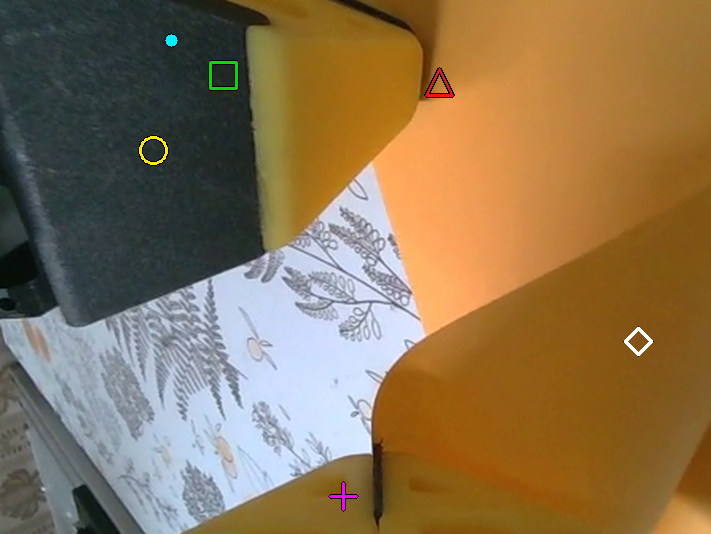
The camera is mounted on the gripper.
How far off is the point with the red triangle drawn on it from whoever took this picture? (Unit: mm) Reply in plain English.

Its depth is about 108 mm.

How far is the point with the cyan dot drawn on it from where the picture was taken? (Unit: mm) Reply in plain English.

About 74 mm from the camera.

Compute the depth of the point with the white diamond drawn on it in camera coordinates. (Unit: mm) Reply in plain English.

Depth: 88 mm.

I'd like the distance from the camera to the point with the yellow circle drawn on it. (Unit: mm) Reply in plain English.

Maybe 82 mm.

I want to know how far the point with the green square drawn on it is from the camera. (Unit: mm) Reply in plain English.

Its depth is about 78 mm.

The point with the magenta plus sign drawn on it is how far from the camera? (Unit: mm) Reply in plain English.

78 mm or so.

